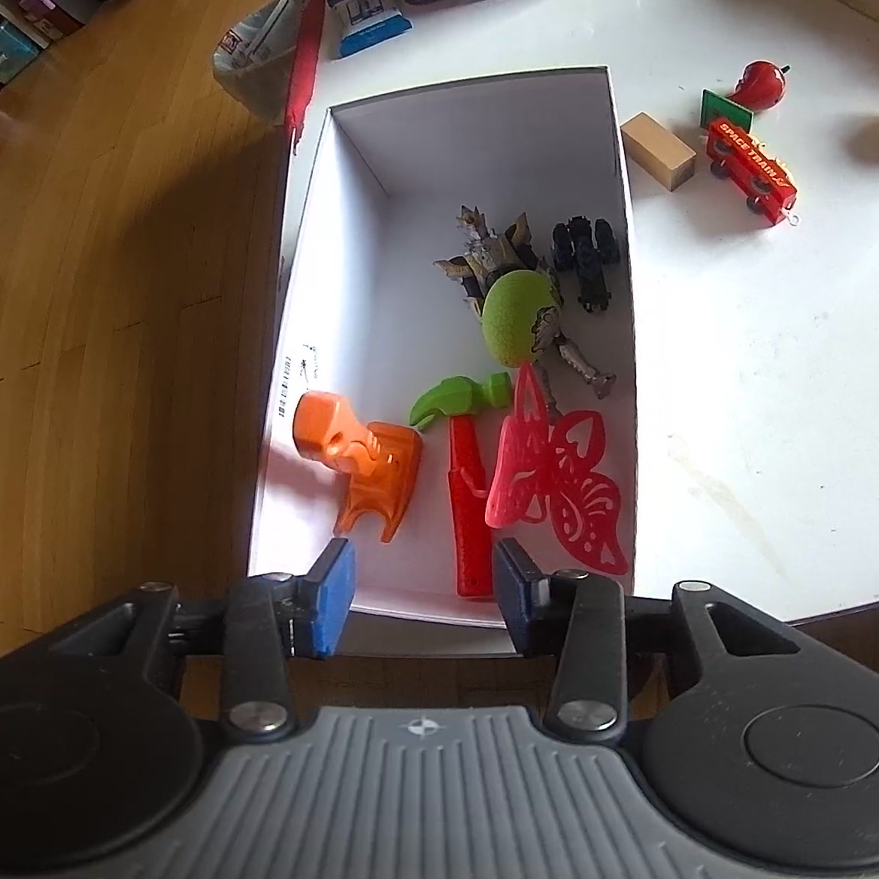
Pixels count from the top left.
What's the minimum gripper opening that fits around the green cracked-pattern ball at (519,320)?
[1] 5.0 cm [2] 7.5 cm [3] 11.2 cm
1
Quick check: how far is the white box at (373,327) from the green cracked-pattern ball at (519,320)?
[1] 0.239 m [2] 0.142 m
2
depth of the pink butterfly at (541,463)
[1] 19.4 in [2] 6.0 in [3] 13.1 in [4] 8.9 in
3
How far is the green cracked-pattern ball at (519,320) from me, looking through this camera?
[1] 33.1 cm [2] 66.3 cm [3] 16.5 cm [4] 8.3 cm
1
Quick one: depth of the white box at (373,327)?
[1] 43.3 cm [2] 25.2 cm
1
